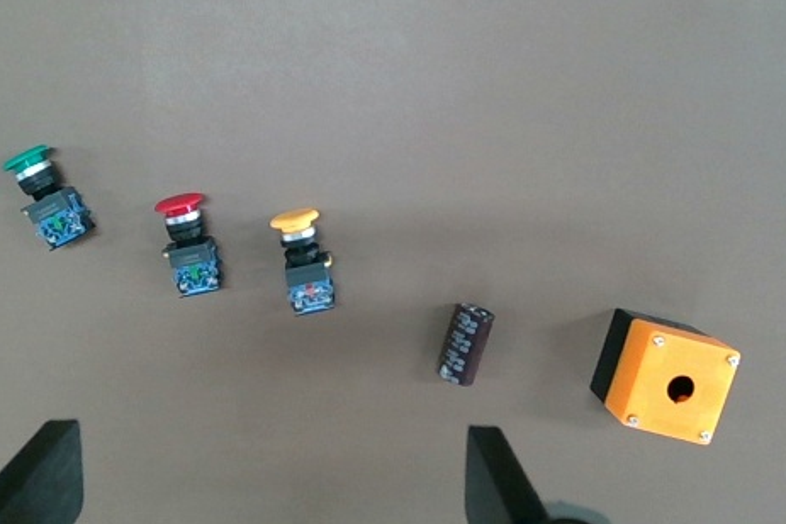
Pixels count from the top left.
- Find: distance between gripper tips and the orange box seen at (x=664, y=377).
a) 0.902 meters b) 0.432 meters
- b
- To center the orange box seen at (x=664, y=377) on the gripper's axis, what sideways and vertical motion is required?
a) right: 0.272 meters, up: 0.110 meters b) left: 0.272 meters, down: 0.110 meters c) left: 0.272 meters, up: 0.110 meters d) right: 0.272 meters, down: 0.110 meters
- d
